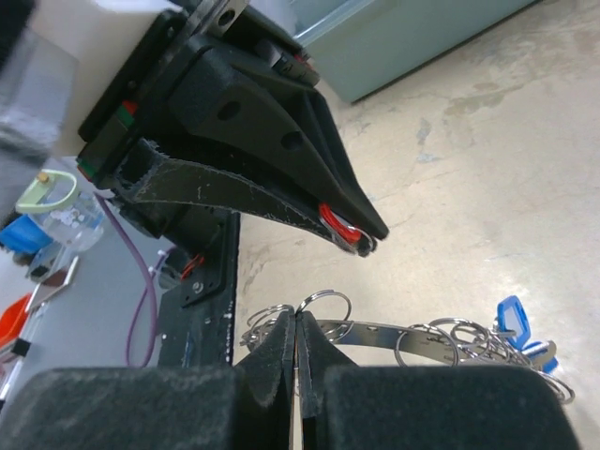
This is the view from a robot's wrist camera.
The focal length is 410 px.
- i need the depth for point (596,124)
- roughly 30.9 cm
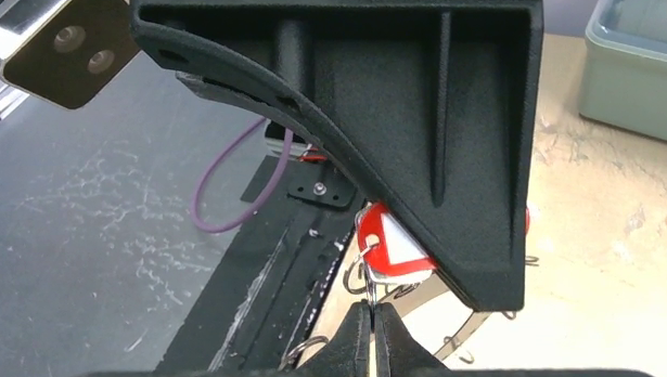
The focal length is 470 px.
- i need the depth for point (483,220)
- roughly 12.2 cm
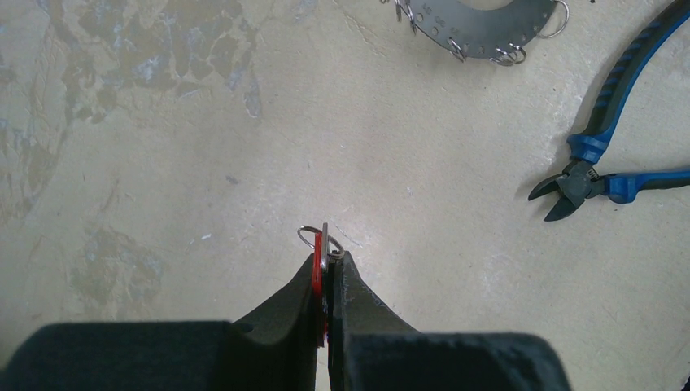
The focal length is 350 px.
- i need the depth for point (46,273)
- roughly 31.4 cm
